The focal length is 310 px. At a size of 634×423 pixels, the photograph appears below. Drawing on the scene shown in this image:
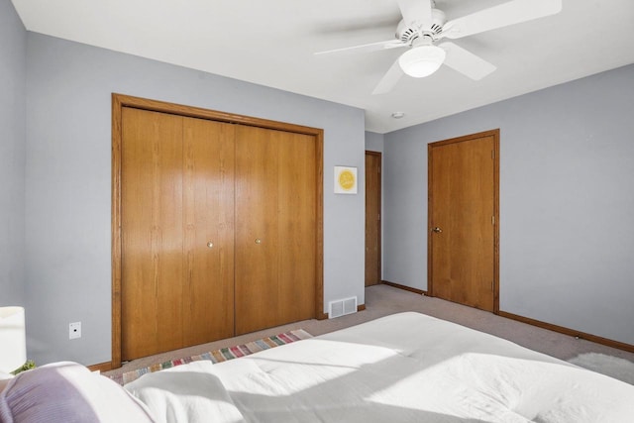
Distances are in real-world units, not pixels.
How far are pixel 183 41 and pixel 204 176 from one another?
1109 mm

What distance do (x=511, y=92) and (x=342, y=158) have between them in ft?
6.45

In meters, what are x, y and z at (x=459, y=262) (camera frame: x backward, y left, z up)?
(-4.04, -1.87, -0.66)

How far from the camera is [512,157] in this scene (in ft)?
11.5

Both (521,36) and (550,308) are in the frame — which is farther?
(550,308)

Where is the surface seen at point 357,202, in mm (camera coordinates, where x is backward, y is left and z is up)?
(-3795, -495, 110)

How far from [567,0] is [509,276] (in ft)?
8.92

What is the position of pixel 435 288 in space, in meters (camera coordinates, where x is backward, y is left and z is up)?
(-4.35, -1.67, -1.09)

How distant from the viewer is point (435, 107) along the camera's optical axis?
385cm

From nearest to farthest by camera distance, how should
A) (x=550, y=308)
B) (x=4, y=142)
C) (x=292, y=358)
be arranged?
(x=292, y=358) < (x=4, y=142) < (x=550, y=308)

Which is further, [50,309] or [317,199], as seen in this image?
[317,199]

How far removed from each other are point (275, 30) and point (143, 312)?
247 cm

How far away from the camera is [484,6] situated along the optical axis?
74.7 inches

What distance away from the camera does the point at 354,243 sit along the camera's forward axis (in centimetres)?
376

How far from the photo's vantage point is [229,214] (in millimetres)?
3004

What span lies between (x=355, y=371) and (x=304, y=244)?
2232mm

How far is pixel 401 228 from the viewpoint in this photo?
4.85m

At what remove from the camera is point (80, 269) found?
230 cm

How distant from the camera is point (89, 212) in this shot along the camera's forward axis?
2334 mm

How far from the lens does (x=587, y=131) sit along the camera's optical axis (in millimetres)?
2926

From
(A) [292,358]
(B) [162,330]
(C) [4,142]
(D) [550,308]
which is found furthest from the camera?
(D) [550,308]

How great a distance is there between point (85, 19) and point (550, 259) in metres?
4.48

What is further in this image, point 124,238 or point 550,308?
point 550,308
